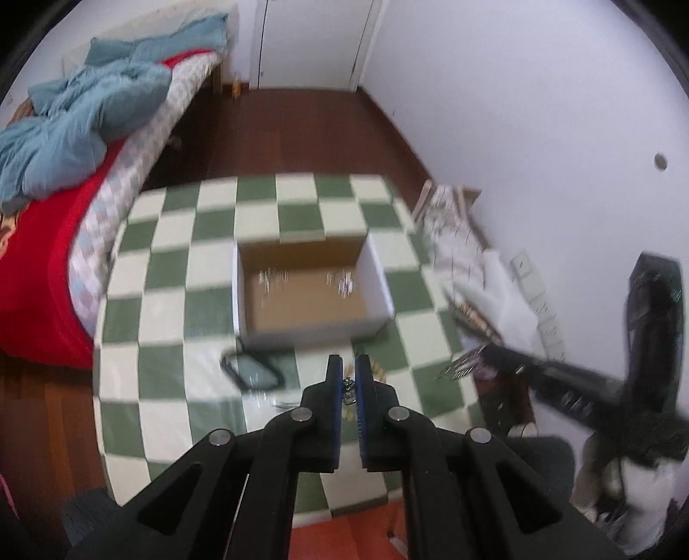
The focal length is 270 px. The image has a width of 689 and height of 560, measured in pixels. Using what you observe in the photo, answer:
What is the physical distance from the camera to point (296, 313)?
0.359m

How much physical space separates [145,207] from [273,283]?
12.81 inches

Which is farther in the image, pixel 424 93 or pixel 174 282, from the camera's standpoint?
pixel 424 93

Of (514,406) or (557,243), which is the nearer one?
(557,243)

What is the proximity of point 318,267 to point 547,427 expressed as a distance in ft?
3.251

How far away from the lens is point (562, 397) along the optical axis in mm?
95

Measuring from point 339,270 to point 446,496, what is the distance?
0.372 meters

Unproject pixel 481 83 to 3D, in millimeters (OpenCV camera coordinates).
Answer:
(568, -877, 737)

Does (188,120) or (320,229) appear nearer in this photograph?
(320,229)

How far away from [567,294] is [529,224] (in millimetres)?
277

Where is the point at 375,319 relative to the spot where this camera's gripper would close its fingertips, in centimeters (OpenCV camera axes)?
(3.4, -0.4, 17.4)

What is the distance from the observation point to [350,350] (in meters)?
0.351

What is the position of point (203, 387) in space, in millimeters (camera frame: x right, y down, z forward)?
(-181, 120, 284)

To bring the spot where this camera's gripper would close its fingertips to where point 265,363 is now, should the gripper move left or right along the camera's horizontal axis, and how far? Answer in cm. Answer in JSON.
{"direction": "left", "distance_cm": 10.0}

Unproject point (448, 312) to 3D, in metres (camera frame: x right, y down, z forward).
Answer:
(0.169, 0.033, 0.416)

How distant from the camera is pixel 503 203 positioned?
83.4 cm

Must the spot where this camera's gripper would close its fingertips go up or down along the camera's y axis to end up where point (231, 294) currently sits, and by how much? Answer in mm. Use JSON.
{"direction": "up", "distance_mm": 32}

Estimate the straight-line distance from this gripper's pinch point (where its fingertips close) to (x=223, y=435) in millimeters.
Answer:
77

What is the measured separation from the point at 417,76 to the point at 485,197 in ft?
2.989

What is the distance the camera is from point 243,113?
1.389m

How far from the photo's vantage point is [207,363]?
299mm

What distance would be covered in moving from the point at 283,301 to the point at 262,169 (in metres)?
1.037

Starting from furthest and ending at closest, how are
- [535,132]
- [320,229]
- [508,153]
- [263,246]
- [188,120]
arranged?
[188,120], [508,153], [535,132], [320,229], [263,246]

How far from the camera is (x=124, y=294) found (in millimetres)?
305

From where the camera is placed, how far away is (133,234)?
354 millimetres

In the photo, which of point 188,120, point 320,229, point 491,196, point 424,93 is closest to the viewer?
point 320,229

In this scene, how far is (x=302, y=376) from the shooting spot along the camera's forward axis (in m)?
0.321
